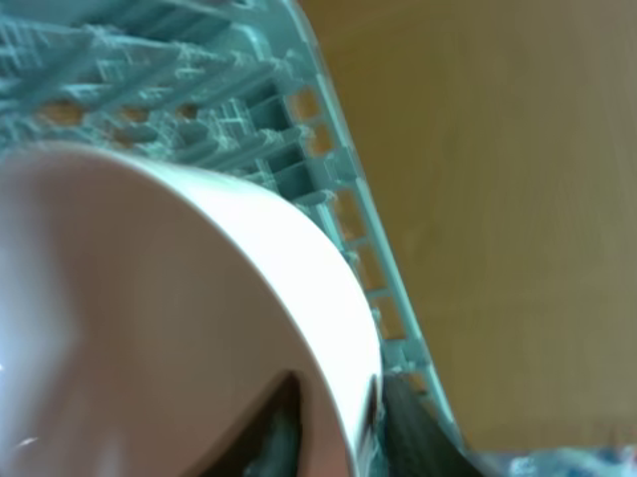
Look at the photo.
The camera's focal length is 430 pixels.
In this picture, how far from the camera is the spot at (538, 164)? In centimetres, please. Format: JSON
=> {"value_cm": 46.9}
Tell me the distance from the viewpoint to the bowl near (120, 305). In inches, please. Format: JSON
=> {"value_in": 5.1}
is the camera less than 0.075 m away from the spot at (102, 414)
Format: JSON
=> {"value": false}
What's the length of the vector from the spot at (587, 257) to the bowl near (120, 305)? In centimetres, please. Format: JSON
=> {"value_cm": 50.1}
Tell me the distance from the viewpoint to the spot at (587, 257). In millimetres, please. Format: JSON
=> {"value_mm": 473}
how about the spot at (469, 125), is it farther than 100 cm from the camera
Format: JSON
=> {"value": false}
